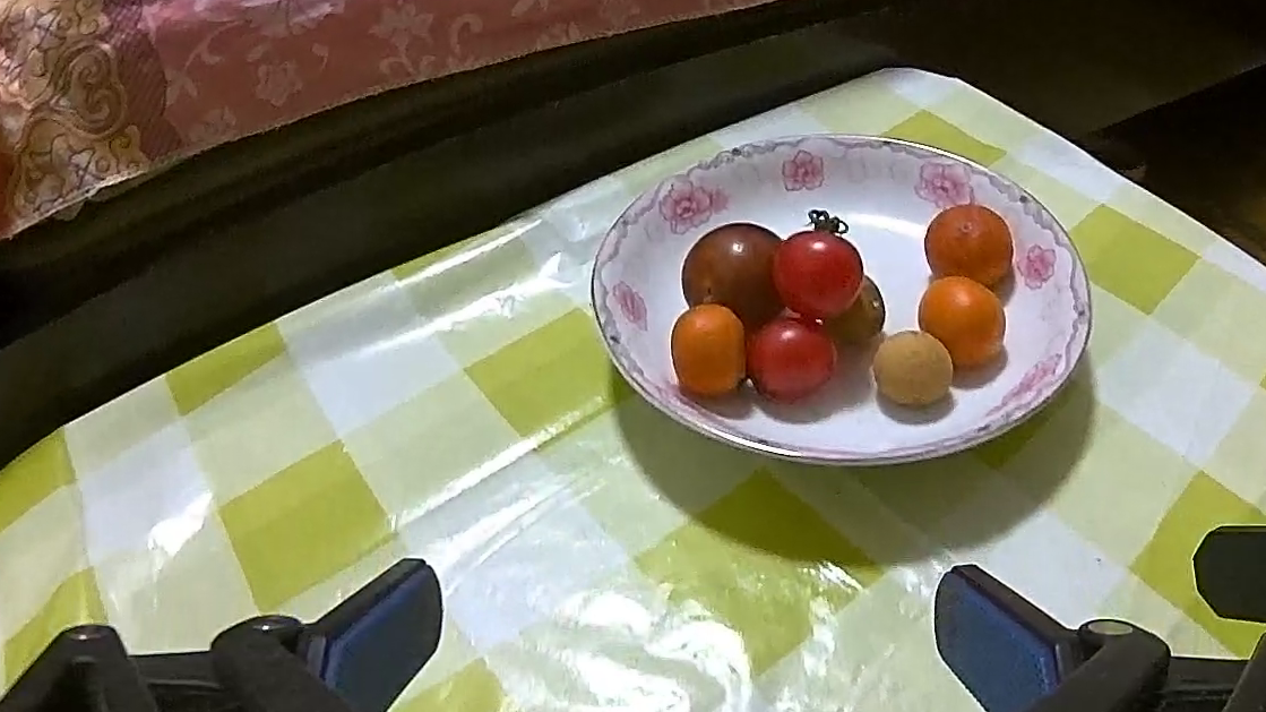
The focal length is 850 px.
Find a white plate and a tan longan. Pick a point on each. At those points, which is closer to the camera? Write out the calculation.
White plate: at (879, 209), depth ≈ 35.2 cm
Tan longan: at (913, 368), depth ≈ 27.1 cm
Depths: 27.1 < 35.2
Closer: tan longan
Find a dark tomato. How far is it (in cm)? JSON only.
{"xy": [726, 266], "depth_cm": 28.9}
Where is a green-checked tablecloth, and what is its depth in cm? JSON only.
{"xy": [478, 453], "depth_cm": 29.1}
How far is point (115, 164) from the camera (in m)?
0.29
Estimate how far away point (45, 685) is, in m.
0.07
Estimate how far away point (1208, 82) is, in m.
0.68
